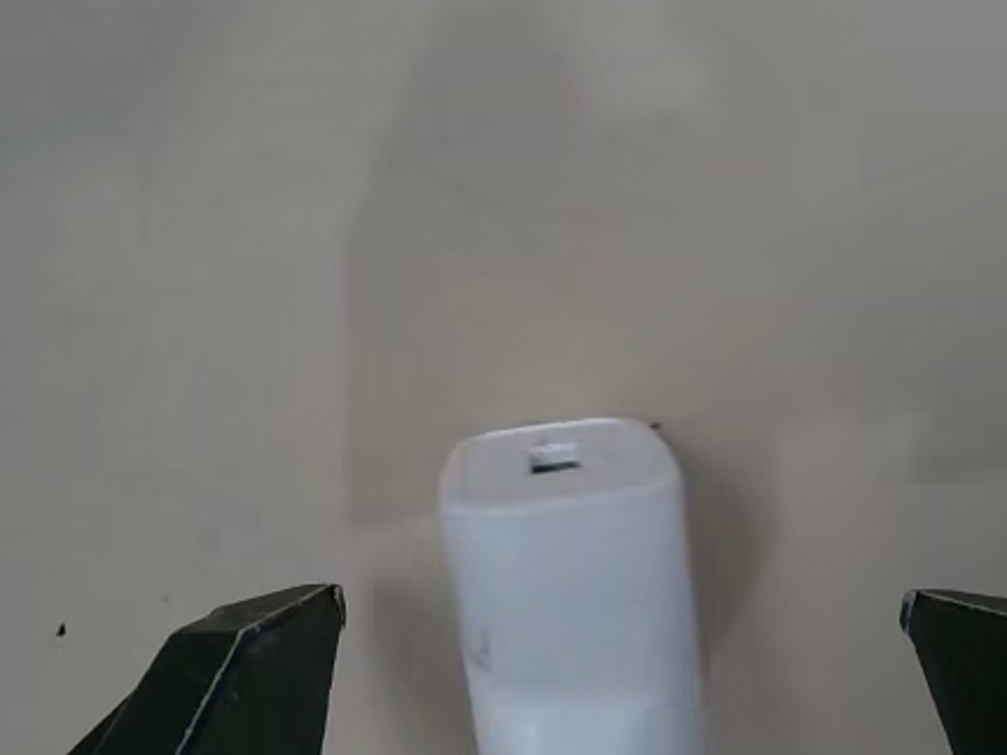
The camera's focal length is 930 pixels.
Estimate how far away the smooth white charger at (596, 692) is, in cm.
10.3
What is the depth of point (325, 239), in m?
0.114
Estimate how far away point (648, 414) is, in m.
0.122
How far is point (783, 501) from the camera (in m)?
0.125
